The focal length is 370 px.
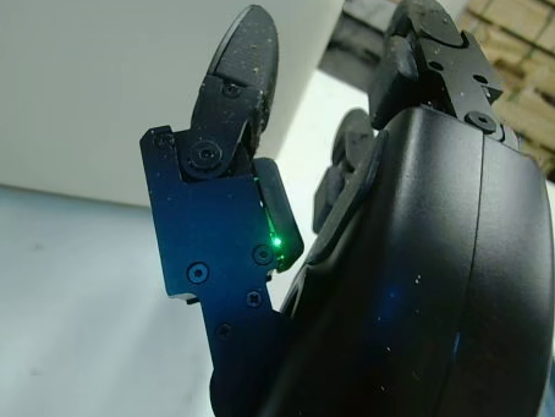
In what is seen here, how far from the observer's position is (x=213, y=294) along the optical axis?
7.2 centimetres

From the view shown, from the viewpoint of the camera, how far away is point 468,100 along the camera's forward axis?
0.085 meters

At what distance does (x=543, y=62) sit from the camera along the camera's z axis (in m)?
2.631

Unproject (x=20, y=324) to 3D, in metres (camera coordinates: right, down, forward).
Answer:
(-0.117, 0.053, 0.173)

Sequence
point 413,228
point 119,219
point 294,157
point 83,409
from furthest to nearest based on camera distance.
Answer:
point 294,157 > point 119,219 > point 83,409 > point 413,228

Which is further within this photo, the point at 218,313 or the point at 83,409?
the point at 83,409

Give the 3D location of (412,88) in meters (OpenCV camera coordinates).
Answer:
(0.035, -0.031, 0.094)

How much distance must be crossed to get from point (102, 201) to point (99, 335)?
8.9cm

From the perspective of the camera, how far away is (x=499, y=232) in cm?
6.4

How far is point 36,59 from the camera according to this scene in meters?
0.169

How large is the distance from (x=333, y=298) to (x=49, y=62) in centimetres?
17.9

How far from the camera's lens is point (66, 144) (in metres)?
0.202

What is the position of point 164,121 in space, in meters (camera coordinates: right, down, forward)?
(-0.062, -0.048, 0.201)

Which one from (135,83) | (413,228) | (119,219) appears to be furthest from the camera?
(119,219)

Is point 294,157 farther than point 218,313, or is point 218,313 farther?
point 294,157

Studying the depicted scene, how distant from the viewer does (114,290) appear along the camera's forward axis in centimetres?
20.0

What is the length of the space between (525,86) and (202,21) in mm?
3235

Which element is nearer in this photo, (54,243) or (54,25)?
(54,25)

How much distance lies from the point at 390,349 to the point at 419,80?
0.229ft

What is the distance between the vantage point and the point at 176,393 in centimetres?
17.6

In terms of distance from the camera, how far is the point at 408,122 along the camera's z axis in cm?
7.4

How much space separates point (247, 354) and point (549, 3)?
346.6 centimetres

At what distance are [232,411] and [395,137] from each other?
0.060 meters
